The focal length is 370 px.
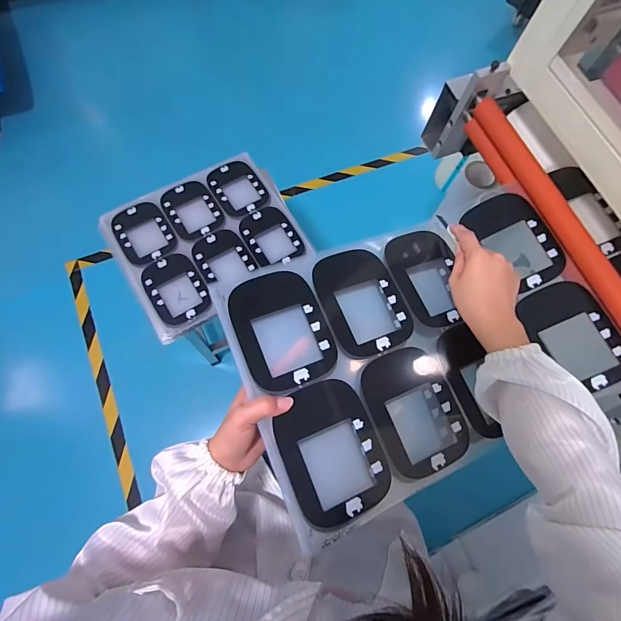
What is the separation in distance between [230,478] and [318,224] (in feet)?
3.028

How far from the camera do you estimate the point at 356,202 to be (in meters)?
1.263

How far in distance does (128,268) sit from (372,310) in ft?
1.570

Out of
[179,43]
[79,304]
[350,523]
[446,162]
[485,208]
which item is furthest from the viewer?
[179,43]

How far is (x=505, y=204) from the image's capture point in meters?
0.479

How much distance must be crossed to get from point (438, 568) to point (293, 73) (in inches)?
98.86

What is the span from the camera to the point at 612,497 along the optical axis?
303 mm

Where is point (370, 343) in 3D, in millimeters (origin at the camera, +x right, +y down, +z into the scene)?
(67, 37, 412)

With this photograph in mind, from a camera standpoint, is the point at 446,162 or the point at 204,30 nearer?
the point at 446,162

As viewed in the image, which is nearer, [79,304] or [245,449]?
[245,449]

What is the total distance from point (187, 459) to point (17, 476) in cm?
147.5

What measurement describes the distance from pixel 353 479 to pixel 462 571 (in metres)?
0.891

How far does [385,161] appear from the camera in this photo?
4.640ft

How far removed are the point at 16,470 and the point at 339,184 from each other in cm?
159.5

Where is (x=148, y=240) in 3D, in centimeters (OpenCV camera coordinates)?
(-30.5, -13.3, 69.8)

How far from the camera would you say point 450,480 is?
1052 millimetres

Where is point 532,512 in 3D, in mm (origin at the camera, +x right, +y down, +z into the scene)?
(216, 196, 358)

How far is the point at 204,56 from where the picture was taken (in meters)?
1.917

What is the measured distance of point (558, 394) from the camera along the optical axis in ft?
1.122

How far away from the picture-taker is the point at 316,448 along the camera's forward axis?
364mm

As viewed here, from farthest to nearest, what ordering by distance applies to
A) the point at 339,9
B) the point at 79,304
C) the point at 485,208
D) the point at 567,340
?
the point at 339,9 > the point at 79,304 > the point at 485,208 > the point at 567,340

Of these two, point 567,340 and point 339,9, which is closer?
point 567,340

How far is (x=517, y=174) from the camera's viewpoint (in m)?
0.476
